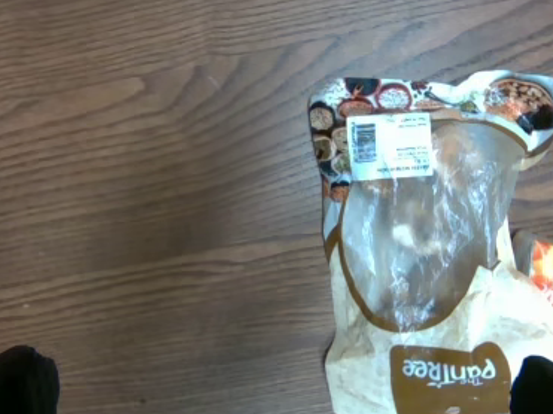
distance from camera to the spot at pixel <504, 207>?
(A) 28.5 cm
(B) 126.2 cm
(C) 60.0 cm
A
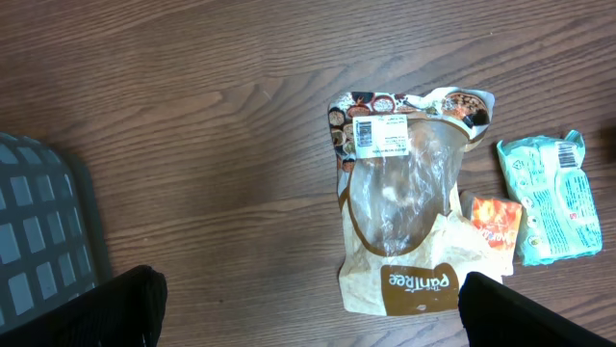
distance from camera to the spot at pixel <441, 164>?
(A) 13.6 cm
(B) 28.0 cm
B
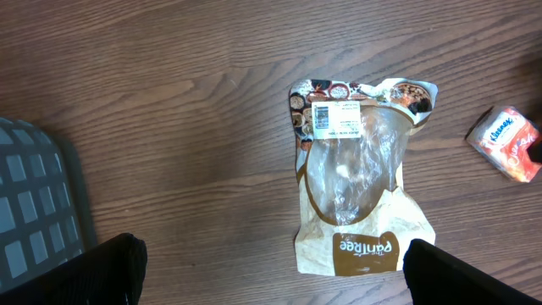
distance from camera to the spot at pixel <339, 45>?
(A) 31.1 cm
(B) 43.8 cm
A
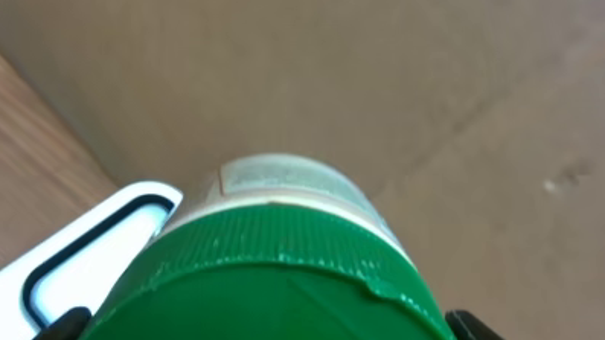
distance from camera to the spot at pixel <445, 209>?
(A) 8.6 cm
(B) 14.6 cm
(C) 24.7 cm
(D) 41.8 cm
C
